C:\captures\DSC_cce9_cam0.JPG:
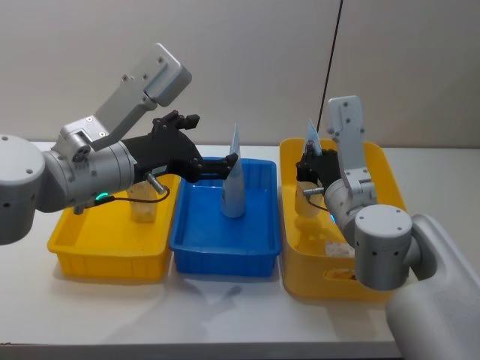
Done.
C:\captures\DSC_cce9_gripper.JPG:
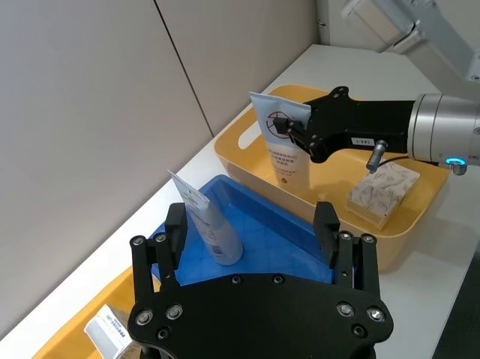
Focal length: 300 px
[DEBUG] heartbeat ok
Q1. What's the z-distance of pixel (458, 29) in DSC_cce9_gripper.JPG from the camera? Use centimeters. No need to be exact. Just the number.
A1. 66

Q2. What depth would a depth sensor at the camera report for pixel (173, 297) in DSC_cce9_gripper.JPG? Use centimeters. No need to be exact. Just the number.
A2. 11

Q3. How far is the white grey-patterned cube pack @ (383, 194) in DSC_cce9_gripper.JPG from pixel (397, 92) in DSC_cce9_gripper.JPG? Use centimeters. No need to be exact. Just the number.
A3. 36

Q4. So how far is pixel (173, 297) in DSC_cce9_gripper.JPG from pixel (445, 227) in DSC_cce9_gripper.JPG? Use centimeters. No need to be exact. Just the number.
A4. 47

